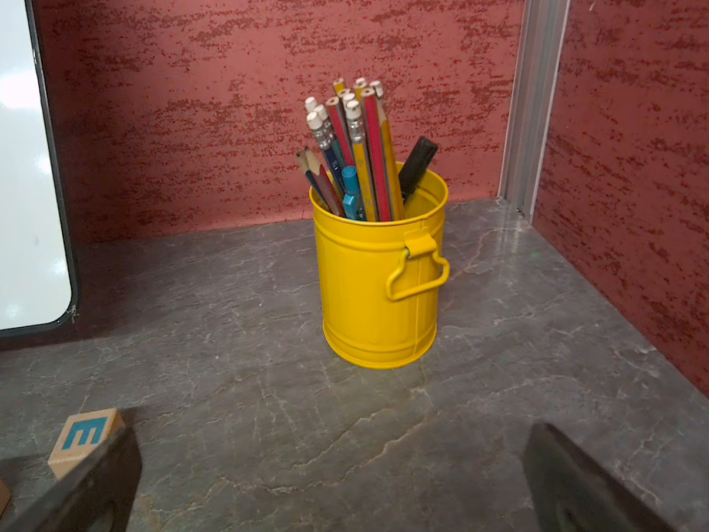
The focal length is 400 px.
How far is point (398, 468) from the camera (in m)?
0.227
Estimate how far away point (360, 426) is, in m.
0.250
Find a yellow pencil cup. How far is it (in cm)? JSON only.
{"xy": [383, 267], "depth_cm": 24.4}
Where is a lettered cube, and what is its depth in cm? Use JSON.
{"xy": [85, 431], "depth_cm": 22.8}
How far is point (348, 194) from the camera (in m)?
0.225
